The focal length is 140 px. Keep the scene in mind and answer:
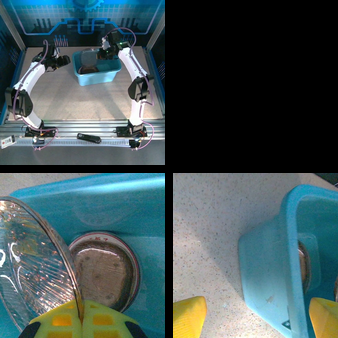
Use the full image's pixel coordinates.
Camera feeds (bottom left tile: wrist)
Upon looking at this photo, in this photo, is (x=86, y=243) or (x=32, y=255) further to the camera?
(x=86, y=243)

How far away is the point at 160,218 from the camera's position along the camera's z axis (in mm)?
175

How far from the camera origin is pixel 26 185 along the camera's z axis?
0.444 m

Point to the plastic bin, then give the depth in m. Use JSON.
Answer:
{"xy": [148, 204], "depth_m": 0.143}

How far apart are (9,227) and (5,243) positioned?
0.024m

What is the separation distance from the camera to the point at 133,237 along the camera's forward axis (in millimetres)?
278

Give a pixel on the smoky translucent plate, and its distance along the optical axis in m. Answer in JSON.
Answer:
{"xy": [28, 262], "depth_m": 0.144}

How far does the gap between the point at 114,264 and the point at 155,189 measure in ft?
0.513

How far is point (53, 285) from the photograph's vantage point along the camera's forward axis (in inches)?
5.27

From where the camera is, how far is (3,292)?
6.80 inches

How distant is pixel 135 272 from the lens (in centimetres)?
23.4

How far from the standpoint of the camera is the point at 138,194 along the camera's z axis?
0.128m

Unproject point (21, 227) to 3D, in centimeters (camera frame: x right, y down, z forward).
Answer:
(-5.8, -2.6, 12.6)

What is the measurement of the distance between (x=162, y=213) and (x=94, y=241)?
0.435ft

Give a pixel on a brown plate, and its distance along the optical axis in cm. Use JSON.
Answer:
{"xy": [102, 272], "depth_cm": 26.9}

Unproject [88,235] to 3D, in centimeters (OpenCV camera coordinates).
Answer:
(1.3, -4.1, 28.6)

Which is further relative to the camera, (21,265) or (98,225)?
(98,225)

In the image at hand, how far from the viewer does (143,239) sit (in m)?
0.271

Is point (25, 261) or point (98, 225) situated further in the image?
point (98, 225)

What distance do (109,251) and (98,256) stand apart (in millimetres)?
26
